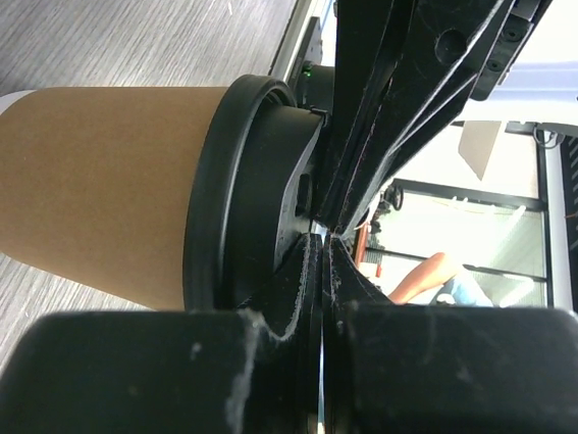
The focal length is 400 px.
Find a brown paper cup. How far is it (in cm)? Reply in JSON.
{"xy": [98, 162], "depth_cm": 10.6}
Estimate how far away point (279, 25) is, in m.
0.40
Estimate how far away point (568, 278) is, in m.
3.91
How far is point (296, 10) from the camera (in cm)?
44.6
